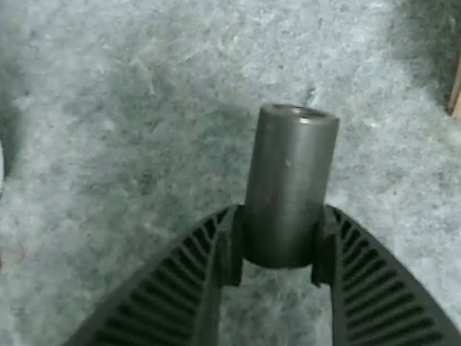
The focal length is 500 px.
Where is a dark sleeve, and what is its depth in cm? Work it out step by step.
Position in the image: (289, 175)
Edges: (248, 180), (325, 195)
Size in the image = sqrt((325 - 248)^2 + (195 - 180)^2) = 78 px
Physical size ≈ 1.9 cm
Depth = focal length * physical size / size in the image = 500 * 1.9 / 78 = 12.2 cm
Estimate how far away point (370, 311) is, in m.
0.090
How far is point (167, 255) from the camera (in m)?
0.103
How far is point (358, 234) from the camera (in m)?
0.116
